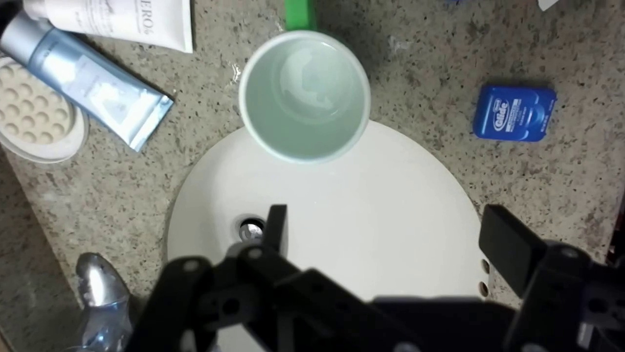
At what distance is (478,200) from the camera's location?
315 mm

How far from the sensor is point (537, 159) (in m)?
0.295

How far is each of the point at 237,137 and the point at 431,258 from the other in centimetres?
21.9

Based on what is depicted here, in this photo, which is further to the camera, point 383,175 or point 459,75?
point 383,175

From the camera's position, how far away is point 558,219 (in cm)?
31.6

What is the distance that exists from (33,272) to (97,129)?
6.54 inches

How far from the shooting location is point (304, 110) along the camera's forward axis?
266mm

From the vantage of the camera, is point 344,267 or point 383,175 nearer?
point 383,175

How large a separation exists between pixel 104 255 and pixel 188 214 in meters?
0.107

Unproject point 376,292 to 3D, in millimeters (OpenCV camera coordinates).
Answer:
(67, 123, 378)

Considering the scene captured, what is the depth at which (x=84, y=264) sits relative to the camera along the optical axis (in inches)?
14.86

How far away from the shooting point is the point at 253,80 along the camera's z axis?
0.207 meters

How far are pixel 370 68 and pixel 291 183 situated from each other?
4.90 inches

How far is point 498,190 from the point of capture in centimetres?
31.0

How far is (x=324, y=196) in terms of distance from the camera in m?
0.336

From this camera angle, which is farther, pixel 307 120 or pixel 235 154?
pixel 235 154

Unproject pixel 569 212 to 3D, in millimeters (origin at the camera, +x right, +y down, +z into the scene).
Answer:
(225, 32, 312)

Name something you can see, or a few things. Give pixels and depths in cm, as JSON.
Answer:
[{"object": "blue floss box", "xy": [514, 113], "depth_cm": 26.6}, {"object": "white oval sink", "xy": [390, 196], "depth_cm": 32.7}]
